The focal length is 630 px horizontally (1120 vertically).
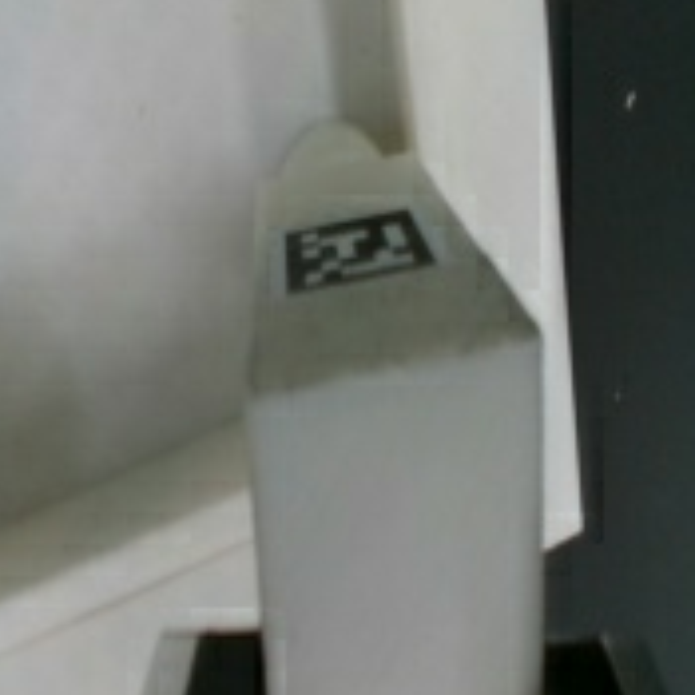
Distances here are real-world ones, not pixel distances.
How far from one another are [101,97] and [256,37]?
0.035m

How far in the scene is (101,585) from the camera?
0.448 ft

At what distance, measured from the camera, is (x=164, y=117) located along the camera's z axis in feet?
0.469

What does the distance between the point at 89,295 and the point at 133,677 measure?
0.166ft

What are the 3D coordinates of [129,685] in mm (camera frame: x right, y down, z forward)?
(-49, 43, 142)

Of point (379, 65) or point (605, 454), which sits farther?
point (605, 454)

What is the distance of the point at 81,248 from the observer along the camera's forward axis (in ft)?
0.483

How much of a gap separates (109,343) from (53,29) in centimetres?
4.1

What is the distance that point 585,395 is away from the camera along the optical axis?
0.166 m

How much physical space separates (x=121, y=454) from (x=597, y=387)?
0.404 feet

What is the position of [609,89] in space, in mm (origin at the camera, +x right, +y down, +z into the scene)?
(63, -35, 151)

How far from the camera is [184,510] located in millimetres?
137

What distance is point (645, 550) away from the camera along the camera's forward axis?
0.577 feet

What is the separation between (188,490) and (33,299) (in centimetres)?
4.6

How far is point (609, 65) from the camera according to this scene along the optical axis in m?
0.150

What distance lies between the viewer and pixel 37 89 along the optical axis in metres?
0.141

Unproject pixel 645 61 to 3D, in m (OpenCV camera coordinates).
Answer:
(0.072, -0.039, 0.151)

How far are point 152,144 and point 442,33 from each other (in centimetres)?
6.8

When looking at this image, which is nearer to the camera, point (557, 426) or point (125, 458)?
point (557, 426)

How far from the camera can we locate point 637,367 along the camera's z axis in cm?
16.5

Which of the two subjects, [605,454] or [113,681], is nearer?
[113,681]
